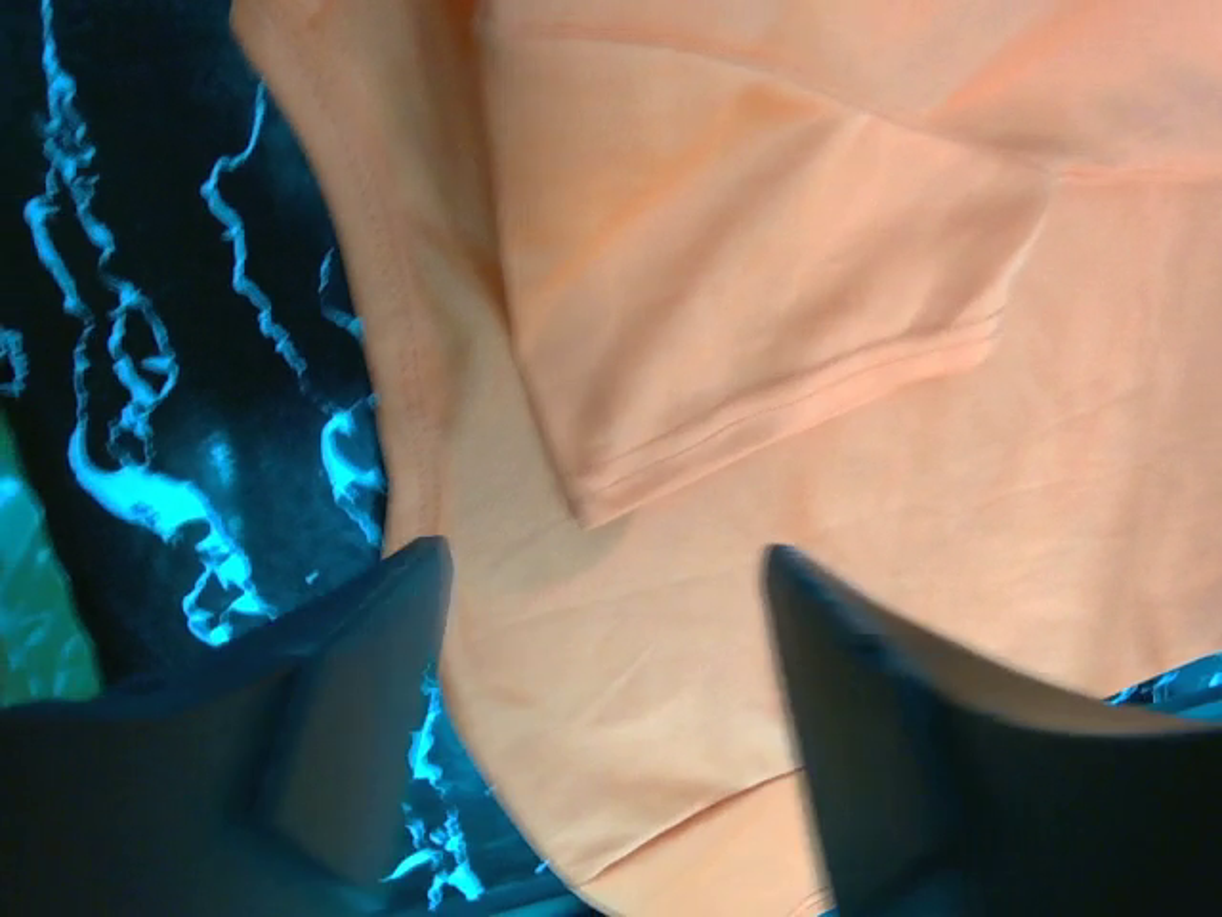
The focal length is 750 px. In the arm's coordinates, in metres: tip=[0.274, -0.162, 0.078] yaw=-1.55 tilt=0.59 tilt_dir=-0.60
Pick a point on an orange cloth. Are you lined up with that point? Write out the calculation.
Orange cloth: at (842, 277)
Going straight down, the gripper lands at: (518, 445)
Error right in the picture: about 0.099 m
Error up in the picture: about 0.043 m
Picture right, in the arm's axes = (cos(yaw), sin(yaw)) = (cos(-1.55), sin(-1.55)) = (0.021, -1.000)
Picture up, in the arm's axes = (-sin(yaw), cos(yaw)) = (1.000, 0.021)
Move = error right * picture right + error up * picture up = 0.099 * (0.021, -1.000) + 0.043 * (1.000, 0.021) = (0.045, -0.098) m
New position = tip + move = (0.274, -0.162) + (0.045, -0.098) = (0.319, -0.260) m
Distance to move = sqrt(0.045^2 + (-0.098)^2) = 0.108 m
Lined up (within 0.02 m)? 0.108 >= 0.02, so no
